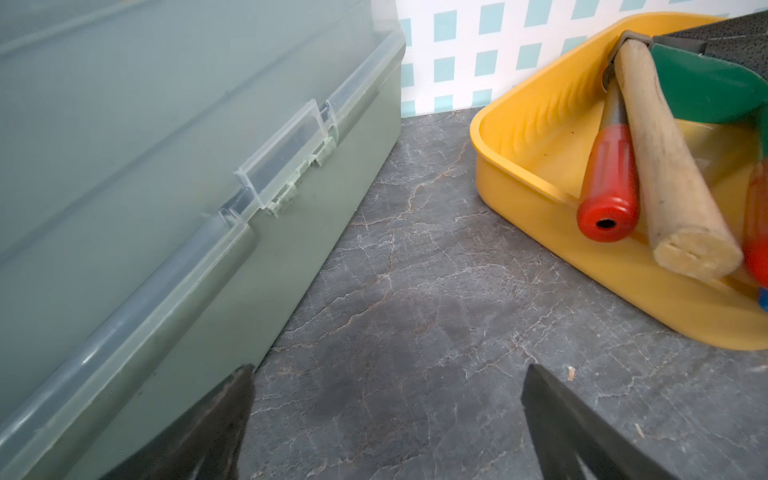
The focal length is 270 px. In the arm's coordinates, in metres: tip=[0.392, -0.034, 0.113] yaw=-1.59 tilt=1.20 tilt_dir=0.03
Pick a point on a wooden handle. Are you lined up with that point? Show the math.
Wooden handle: at (694, 245)
Spot straight below the gripper: (409, 429)
Error right in the image ≈ 0.131 m
Error up in the image ≈ 0.046 m
Image right, in the arm's axes = (cos(yaw), sin(yaw)) = (cos(-1.59), sin(-1.59)) = (-0.019, -1.000)
Image up, in the arm's axes = (-sin(yaw), cos(yaw)) = (1.000, -0.019)
Move = error right × image right + error up × image up = 0.131 × (-0.019, -1.000) + 0.046 × (1.000, -0.019) = (0.044, -0.132) m
New position = tip + move = (0.392, -0.034) + (0.044, -0.132) = (0.436, -0.166) m
Length of the move = √(0.044² + (-0.132)²) = 0.139 m
Lined up (within 0.02 m)? 0.139 ≥ 0.02, so no
